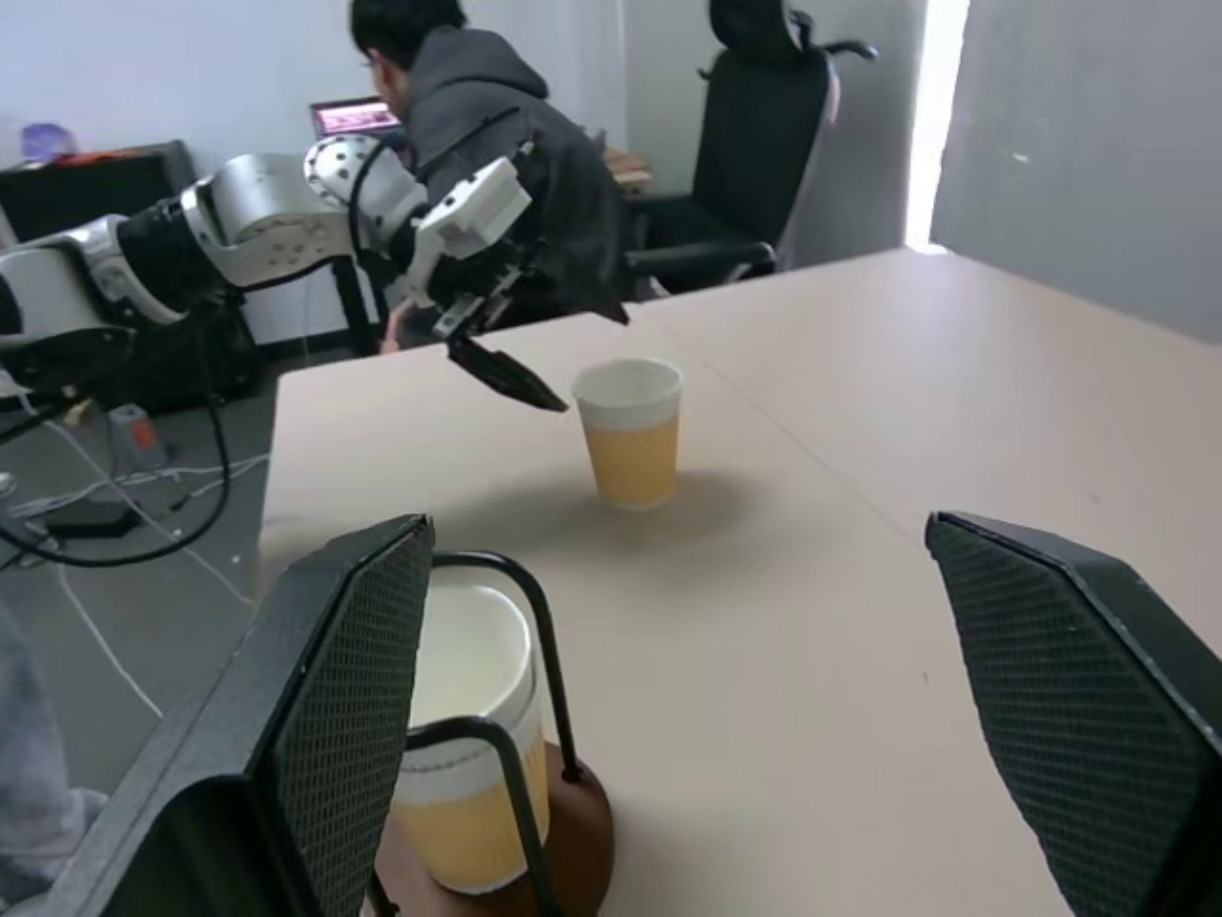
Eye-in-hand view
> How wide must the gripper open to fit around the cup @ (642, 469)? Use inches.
Around 2.2 inches
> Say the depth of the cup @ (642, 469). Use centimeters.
Around 48.2 centimeters
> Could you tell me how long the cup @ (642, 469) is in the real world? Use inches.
Around 3.9 inches
